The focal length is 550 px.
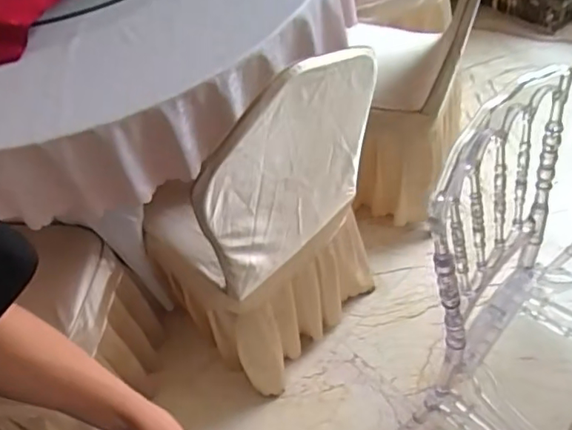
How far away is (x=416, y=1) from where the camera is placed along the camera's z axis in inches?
83.75

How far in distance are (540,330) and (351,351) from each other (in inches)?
20.99

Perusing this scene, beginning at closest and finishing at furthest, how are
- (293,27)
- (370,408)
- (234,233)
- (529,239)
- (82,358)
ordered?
(82,358), (234,233), (529,239), (293,27), (370,408)

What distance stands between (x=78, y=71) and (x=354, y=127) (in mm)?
755

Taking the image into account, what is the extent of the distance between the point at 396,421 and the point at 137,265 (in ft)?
2.71

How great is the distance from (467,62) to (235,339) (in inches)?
75.00

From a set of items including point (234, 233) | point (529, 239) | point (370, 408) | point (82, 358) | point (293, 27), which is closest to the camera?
point (82, 358)

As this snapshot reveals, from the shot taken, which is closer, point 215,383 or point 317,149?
point 317,149

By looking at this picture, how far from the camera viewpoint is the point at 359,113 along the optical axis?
3.513 feet

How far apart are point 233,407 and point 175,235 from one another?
56.3cm

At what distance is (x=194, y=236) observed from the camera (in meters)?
1.35

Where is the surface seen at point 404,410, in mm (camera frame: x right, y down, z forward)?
(325, 536, 1509)

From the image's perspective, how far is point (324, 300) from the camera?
1.57 meters

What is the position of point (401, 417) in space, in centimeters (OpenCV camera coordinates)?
(31.8, 55.5, 150.5)

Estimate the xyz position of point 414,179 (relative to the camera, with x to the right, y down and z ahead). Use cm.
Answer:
(41.5, -11.4, 177.4)

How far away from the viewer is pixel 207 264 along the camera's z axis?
1.33m

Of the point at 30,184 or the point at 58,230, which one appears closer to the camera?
the point at 30,184

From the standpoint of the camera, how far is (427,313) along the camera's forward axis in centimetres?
169.6

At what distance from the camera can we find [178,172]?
129.5 centimetres

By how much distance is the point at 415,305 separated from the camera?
1734 mm

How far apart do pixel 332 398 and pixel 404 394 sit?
8.05 inches

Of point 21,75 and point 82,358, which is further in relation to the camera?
point 21,75

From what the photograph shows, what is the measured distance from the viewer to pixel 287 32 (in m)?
1.33
